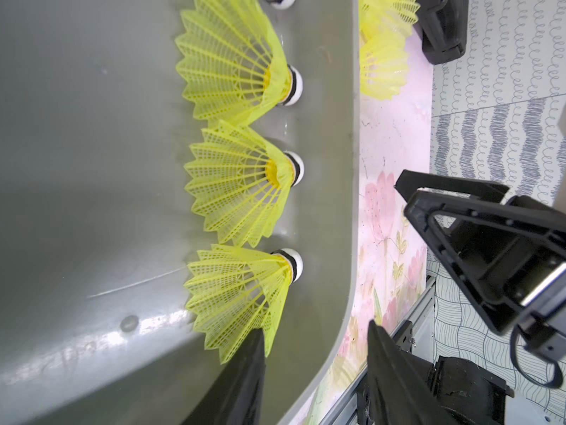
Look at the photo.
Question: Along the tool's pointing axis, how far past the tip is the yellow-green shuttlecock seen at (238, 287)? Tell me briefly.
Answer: 0.061m ahead.

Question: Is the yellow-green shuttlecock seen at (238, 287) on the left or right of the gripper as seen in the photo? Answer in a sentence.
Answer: That's left.

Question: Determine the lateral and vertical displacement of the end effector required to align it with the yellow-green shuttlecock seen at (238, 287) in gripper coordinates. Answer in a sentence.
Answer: Go 0.054m left and 0.032m down.

